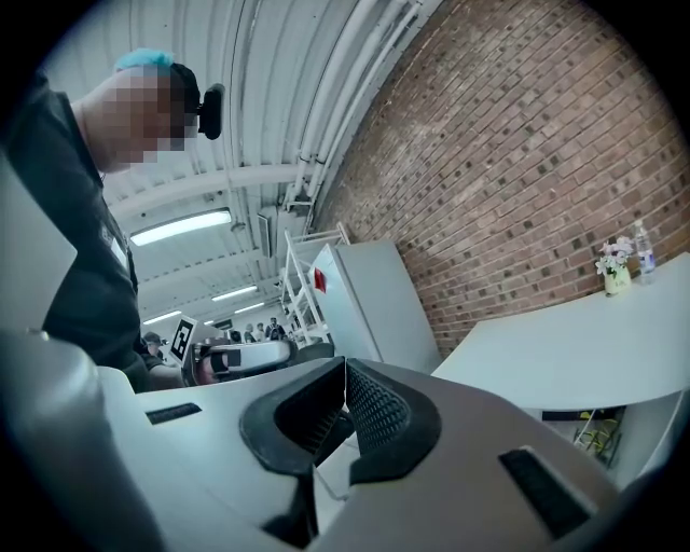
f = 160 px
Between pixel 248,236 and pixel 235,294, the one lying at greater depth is pixel 235,294.
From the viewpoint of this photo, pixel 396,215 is 45.3 inches away.
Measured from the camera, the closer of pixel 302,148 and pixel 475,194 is pixel 475,194.
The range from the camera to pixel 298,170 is 55.0 inches.
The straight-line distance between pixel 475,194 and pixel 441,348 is 41.9 inches.
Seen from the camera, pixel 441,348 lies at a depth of 42.3 inches.
